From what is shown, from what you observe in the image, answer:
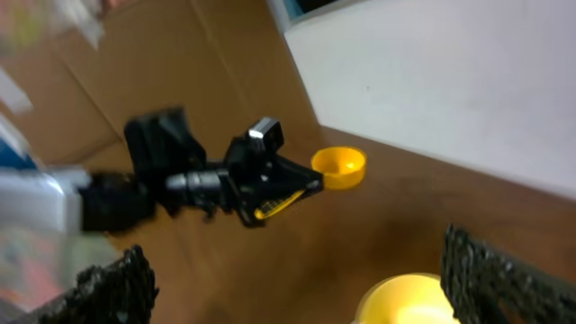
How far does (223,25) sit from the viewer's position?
0.89 metres

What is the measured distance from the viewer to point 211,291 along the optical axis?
58.9cm

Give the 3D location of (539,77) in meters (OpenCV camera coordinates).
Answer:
(0.345, -0.112, 0.393)

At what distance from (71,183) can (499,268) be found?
36.3cm

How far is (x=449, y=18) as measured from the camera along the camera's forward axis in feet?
1.50

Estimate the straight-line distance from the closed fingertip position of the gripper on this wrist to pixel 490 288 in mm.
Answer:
56

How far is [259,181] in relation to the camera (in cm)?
31.9

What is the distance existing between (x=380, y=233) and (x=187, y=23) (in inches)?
30.28

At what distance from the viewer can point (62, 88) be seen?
0.77m

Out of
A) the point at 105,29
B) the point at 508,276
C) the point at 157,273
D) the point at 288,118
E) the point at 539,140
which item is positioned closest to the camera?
the point at 508,276

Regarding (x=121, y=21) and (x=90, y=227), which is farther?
(x=121, y=21)

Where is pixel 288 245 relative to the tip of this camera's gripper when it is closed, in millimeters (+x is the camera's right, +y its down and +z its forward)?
(7, 141, 512)

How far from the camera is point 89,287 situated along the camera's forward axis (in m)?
0.07

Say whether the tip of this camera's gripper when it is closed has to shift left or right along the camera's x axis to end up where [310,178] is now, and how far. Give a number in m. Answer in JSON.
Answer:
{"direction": "right", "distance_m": 0.029}

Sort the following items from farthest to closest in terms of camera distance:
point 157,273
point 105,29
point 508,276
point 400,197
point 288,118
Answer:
point 288,118, point 105,29, point 157,273, point 400,197, point 508,276

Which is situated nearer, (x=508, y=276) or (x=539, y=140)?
(x=508, y=276)

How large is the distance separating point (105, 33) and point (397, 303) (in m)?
0.91

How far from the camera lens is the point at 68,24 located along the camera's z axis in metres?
0.74

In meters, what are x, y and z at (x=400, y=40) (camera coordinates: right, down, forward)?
(0.224, -0.233, 0.563)

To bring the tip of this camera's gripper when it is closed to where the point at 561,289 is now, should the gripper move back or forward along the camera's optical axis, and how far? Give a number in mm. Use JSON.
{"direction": "back", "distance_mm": 39}

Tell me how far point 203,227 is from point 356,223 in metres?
0.44

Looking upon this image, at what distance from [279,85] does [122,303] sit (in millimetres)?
967

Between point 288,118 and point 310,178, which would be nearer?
point 310,178

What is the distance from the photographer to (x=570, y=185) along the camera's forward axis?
436 millimetres

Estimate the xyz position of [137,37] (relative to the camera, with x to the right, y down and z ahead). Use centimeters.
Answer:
(-41.1, -34.2, 80.4)

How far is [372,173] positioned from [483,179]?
0.23 metres

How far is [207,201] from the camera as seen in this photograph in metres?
0.34
